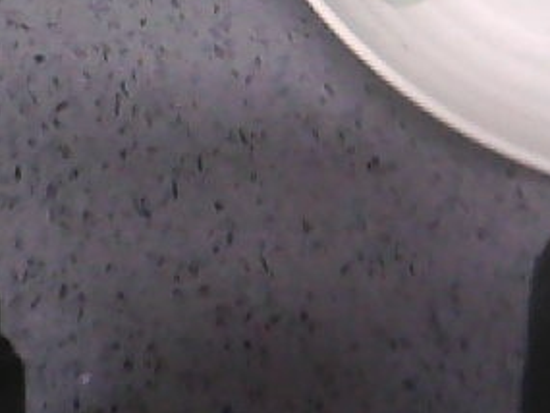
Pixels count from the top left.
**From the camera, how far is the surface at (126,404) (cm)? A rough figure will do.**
about 22 cm

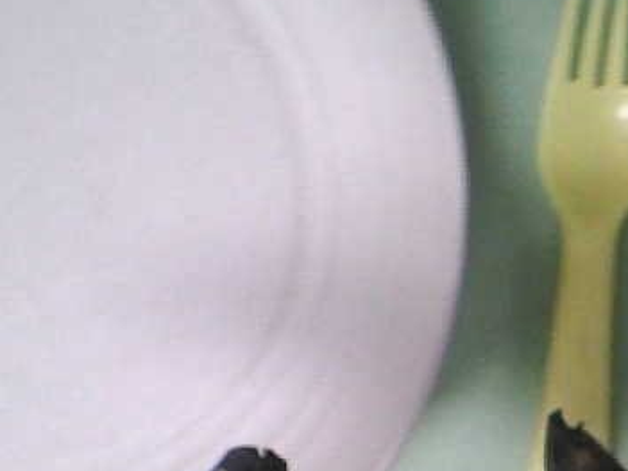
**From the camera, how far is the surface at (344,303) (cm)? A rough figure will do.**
about 21 cm

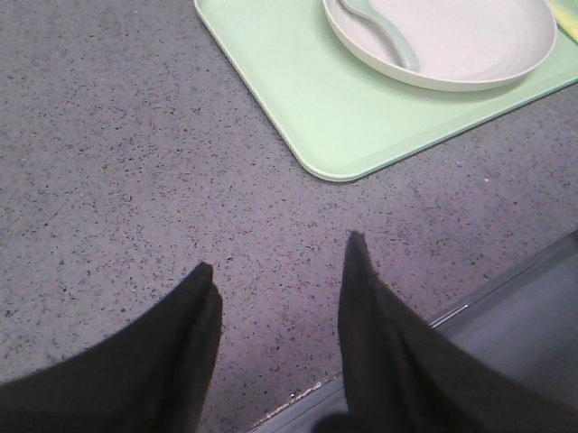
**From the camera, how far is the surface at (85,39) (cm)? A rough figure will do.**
about 41 cm

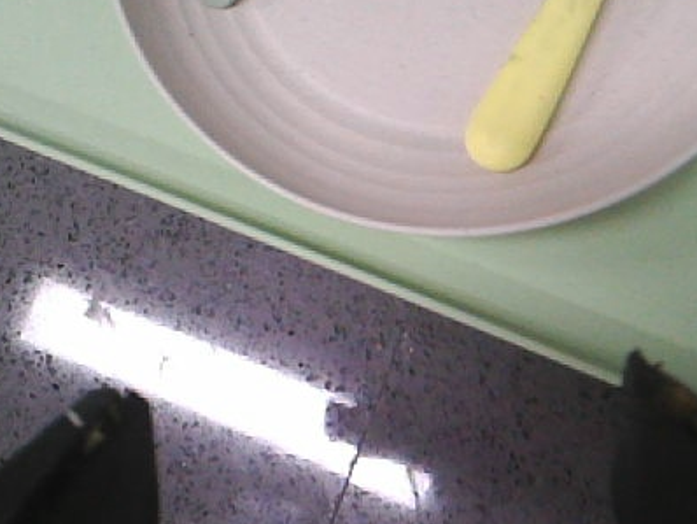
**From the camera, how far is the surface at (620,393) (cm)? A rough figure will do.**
about 27 cm

